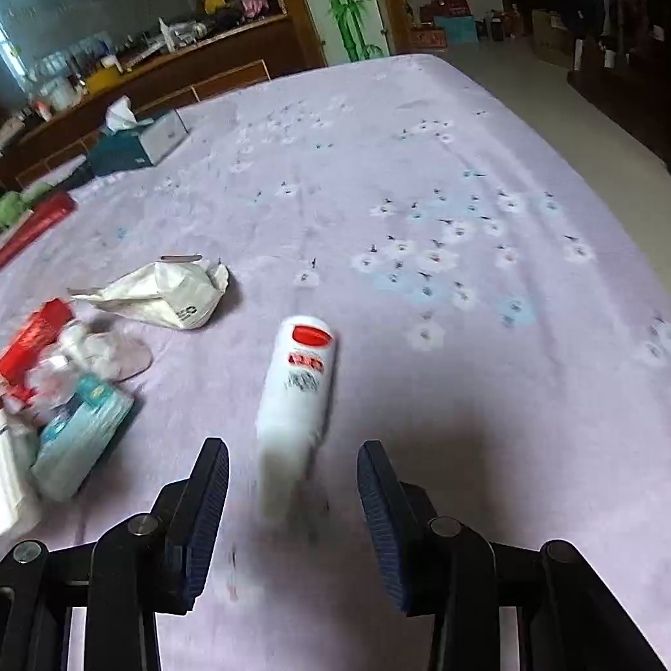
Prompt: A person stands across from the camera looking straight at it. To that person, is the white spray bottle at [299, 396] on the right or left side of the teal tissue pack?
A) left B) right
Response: A) left

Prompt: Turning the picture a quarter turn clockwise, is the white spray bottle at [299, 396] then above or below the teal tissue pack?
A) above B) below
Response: B) below

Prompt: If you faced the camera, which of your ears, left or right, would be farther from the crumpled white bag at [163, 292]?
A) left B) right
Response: A) left

